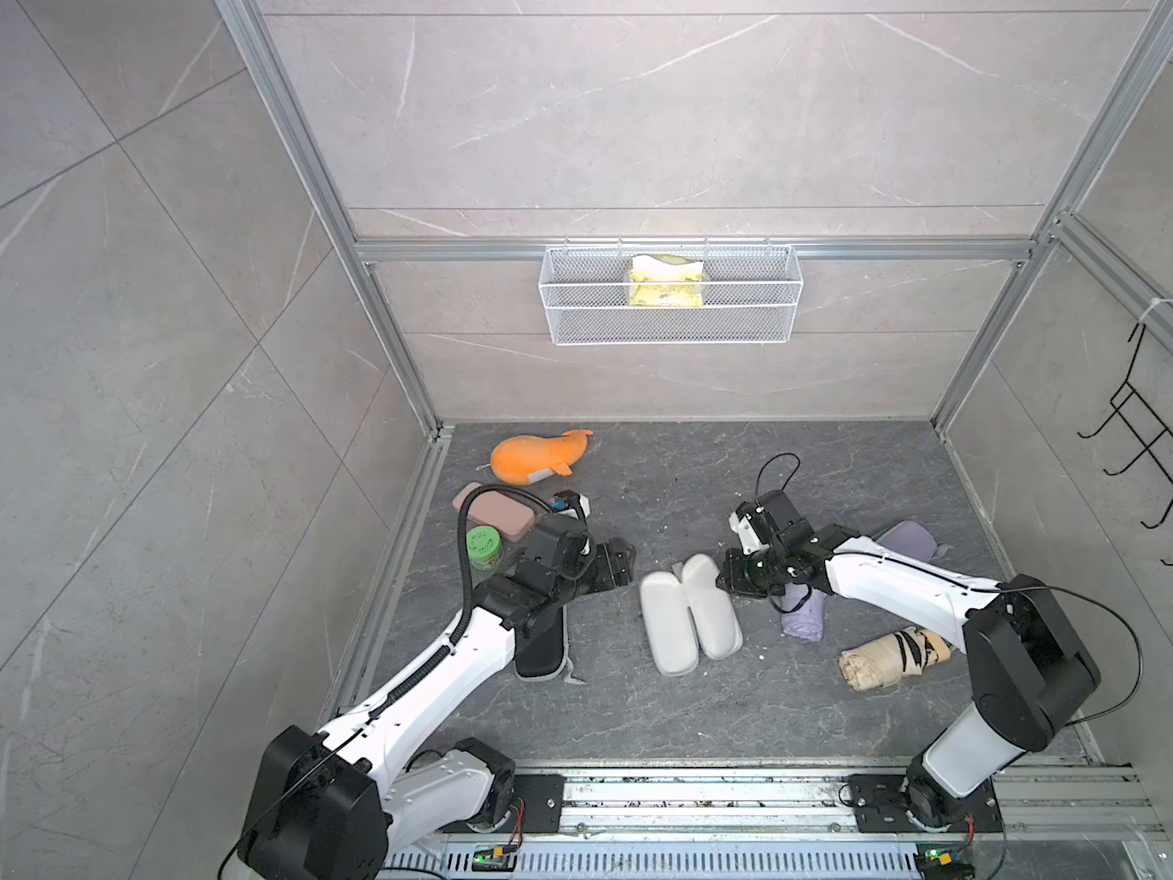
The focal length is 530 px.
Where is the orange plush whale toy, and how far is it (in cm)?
(518, 460), 109.1 cm
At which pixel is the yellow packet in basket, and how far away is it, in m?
(656, 279), 0.888 m
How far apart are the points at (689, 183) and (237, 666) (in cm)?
95.9
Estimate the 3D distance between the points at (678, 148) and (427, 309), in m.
0.561
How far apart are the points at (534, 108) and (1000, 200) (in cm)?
76.2
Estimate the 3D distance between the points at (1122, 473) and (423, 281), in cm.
119.8
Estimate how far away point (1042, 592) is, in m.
0.483
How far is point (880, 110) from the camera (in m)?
0.786
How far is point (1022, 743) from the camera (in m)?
0.474
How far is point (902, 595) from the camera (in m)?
0.554
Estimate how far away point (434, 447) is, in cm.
123.1
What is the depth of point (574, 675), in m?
0.852
